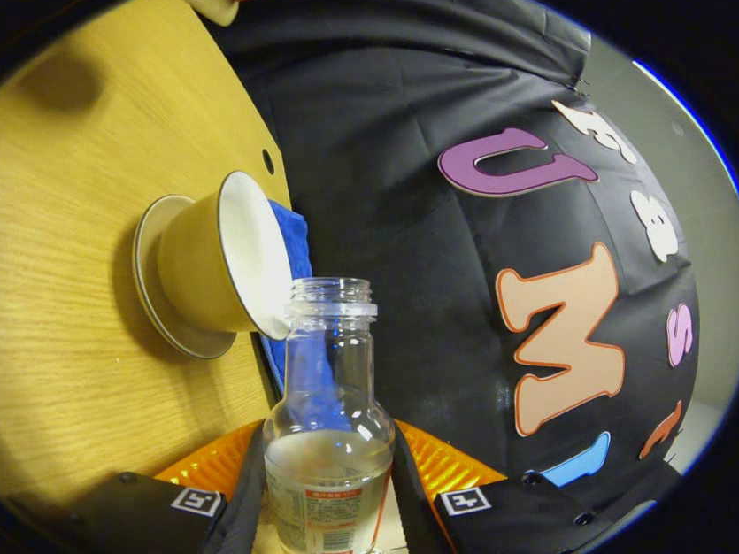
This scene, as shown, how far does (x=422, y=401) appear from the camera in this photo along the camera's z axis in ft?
1.508

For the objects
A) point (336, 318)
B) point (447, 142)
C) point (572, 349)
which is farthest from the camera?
point (447, 142)

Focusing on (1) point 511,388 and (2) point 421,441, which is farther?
(1) point 511,388

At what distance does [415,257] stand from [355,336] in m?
0.427

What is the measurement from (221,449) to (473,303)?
47.3 centimetres

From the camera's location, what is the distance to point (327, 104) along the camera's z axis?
1.586 feet

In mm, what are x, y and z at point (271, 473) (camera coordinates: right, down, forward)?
(-39, 94, 87)

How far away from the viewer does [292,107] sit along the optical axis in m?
0.485

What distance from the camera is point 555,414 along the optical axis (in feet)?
1.365

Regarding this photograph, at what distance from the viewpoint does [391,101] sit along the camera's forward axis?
513 millimetres

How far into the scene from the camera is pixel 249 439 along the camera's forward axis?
3.88 inches

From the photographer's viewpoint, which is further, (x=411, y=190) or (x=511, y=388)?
(x=411, y=190)

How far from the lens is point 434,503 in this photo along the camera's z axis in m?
0.060

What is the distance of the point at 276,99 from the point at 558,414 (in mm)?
945

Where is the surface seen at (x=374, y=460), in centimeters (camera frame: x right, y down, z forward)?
(0.5, 8.3, 9.2)

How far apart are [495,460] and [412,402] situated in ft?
0.785

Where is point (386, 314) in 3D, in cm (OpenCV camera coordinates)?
(3.1, 7.7, 50.5)

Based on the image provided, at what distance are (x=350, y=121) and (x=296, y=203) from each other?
23.1 cm

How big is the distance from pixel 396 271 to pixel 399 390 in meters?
0.248

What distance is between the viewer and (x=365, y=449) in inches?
3.69

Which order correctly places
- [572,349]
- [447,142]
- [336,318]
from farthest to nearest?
[447,142], [572,349], [336,318]

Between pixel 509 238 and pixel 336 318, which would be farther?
pixel 509 238

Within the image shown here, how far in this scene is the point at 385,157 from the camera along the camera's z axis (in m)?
0.524
